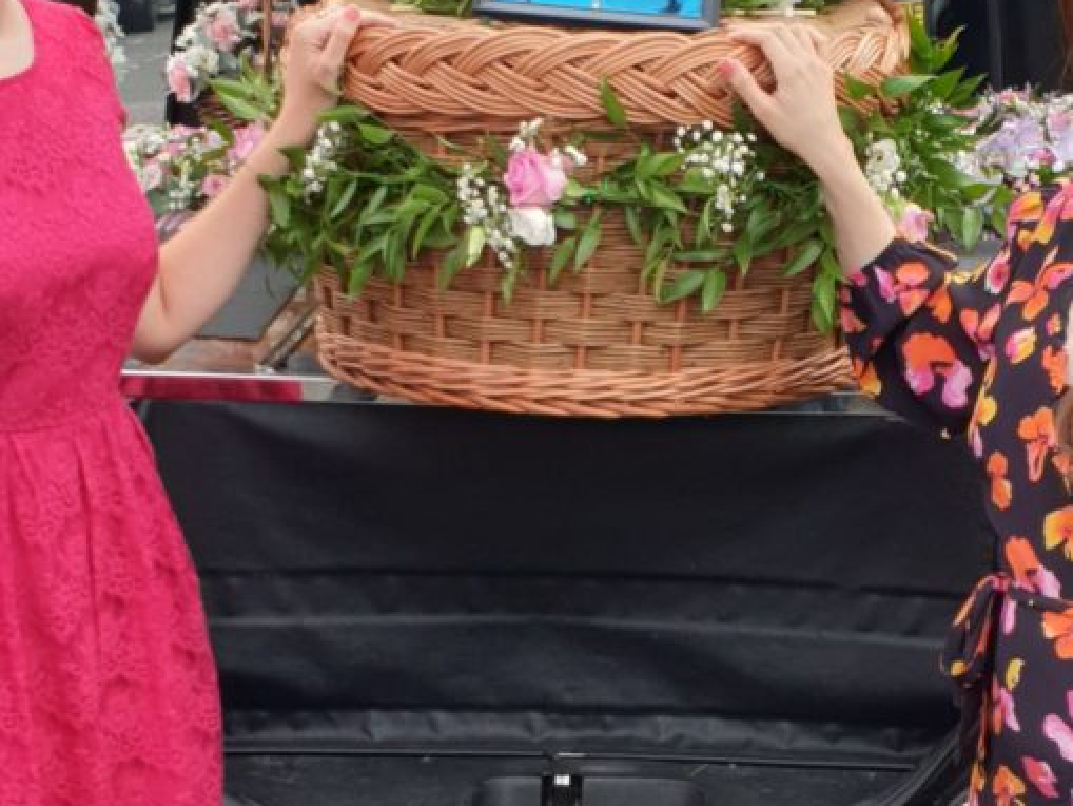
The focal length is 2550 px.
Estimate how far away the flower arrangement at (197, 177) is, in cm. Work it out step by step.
Edge pixels: (126, 136), (261, 136)
Actual size ≈ 17.9 cm
Size in pixels = 261 - 126 = 135 px
Distance = focal length * actual size / size in pixels = 2550 * 17.9 / 135 = 338.1 cm
